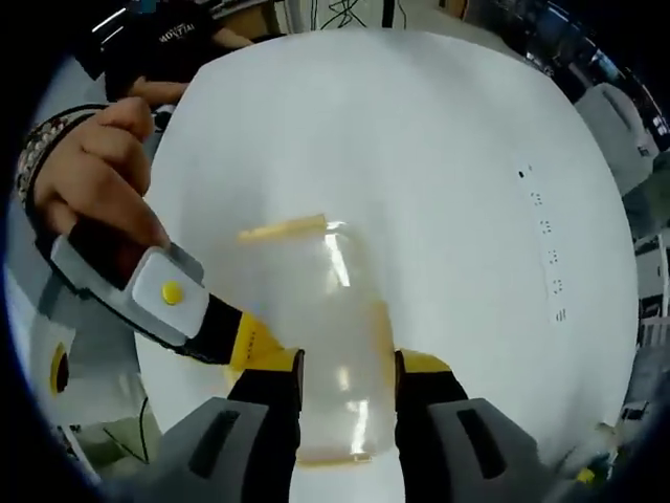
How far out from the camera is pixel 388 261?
20.9 cm

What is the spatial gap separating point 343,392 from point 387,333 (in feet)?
0.236

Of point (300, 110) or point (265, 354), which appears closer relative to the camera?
point (265, 354)

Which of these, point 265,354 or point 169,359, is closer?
point 265,354

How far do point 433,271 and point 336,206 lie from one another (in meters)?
0.118

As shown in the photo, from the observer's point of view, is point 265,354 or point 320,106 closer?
point 265,354

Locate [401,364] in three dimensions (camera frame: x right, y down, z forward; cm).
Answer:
(2.8, 5.3, 9.6)

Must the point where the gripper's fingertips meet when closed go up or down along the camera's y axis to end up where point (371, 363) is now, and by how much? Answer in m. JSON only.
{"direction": "down", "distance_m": 0.046}

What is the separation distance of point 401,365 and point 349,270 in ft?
0.399

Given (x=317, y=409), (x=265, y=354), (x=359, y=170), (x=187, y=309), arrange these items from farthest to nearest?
(x=359, y=170), (x=317, y=409), (x=265, y=354), (x=187, y=309)

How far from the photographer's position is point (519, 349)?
18.2cm

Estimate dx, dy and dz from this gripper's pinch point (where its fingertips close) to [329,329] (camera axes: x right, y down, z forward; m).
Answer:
(-0.025, 0.014, 0.069)

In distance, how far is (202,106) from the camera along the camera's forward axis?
0.281 m

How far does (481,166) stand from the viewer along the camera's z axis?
233mm

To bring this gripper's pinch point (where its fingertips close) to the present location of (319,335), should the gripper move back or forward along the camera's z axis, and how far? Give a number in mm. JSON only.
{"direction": "forward", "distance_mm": 68}

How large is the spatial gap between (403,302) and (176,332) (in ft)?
0.603

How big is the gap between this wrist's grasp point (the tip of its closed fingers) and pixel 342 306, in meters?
0.075

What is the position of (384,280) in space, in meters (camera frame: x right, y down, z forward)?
(0.038, 0.024, 0.206)

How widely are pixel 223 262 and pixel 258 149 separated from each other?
148 millimetres

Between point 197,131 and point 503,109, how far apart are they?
21.38 inches

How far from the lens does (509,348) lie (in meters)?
0.184

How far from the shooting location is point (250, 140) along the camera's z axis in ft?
0.817

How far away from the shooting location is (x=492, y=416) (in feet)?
0.155

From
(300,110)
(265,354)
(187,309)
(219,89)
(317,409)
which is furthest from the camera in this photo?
(219,89)

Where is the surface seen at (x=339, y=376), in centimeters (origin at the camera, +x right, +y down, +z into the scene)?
(-0.4, 11.5, 18.7)

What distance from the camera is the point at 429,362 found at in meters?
0.095

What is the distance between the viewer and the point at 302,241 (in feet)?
0.708
